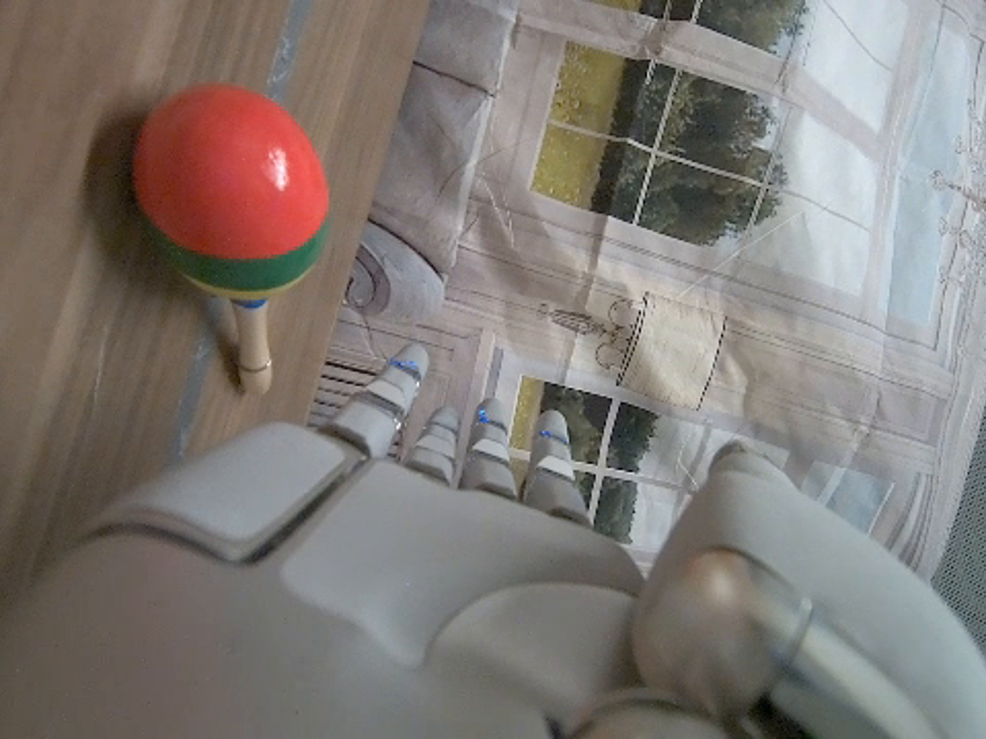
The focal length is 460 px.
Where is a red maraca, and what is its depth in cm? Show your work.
Pixel: (229, 167)
Edges: (177, 268), (325, 179)
Apparent size = sqrt((325 - 177)^2 + (268 - 179)^2) = 173 px
Actual size: about 5.2 cm
Distance = focal length * actual size / apparent size = 460 * 5.2 / 173 = 13.8 cm
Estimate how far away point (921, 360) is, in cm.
57.7
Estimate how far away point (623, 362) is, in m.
0.547
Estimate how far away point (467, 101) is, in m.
0.491
